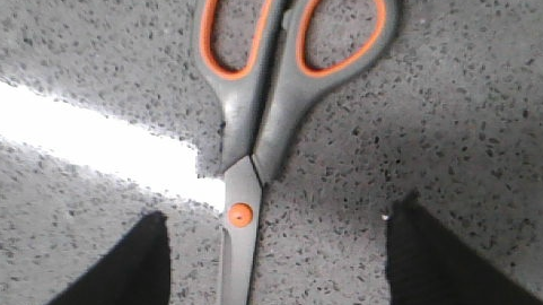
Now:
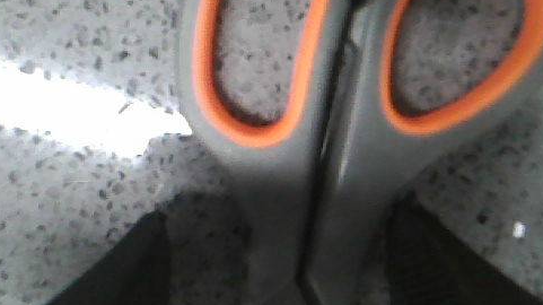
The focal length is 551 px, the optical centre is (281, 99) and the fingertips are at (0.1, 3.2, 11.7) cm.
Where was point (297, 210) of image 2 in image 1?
[250, 116]
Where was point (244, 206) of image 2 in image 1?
[222, 112]
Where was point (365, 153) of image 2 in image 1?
[287, 86]
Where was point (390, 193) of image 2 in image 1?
[301, 109]
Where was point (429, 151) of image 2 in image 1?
[322, 87]
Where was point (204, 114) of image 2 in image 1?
[204, 61]
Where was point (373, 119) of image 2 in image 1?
[292, 67]
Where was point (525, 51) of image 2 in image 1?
[373, 36]
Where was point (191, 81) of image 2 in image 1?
[198, 44]
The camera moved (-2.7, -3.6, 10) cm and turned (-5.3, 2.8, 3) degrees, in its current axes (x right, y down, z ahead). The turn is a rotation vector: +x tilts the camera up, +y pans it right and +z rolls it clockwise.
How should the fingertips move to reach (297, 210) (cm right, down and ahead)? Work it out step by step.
Same point in image 1: (250, 116)
Lens distortion: small
Corrected for the turn = (250, 116) rotated by (5.3, -2.8, -3) degrees = (222, 67)
Parallax in y = 67 - 210 = -143 px
Pixels from centre = 67 - 99 = -32 px
Depth = (focal length × move down - pixels from centre × move ahead) / parallax = (551 × (-3.6) - (-32) × 10) / (-143) = (-1983.6 - (-320)) / (-143) = -1663.6 / (-143) = 11.6 cm
Right of the camera = (x - centre x) × depth / focal length = (297 - 281) × 11.6 / 551 = 0.3 cm
Down from the camera = (y - centre y) × depth / focal length = (210 - 99) × 11.6 / 551 = 2.3 cm
Offset = (right, down, depth) - fingertips = (0.3, 2.3, 11.6) - (0.1, 3.2, 11.7) = (0.2, -0.9, -0.1) cm
Would the fingertips close on that exact spot? yes
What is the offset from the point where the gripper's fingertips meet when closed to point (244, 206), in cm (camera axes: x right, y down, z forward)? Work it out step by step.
Same point in image 1: (222, 112)
Lens distortion: small
Corrected for the turn = (222, 112) rotated by (5.3, -2.8, -3) degrees = (194, 65)
Parallax in y = 65 - 206 = -141 px
Pixels from centre = 65 - 99 = -34 px
Depth = (focal length × move down - pixels from centre × move ahead) / parallax = (551 × (-3.6) - (-34) × 10) / (-141) = (-1983.6 - (-340)) / (-141) = -1643.6 / (-141) = 11.7 cm
Right of the camera = (x - centre x) × depth / focal length = (244 - 281) × 11.7 / 551 = -0.8 cm
Down from the camera = (y - centre y) × depth / focal length = (206 - 99) × 11.7 / 551 = 2.3 cm
Offset = (right, down, depth) - fingertips = (-0.8, 2.3, 11.7) - (0.1, 3.2, 11.7) = (-0.9, -0.9, 0.0) cm
Would the fingertips close on that exact spot? yes
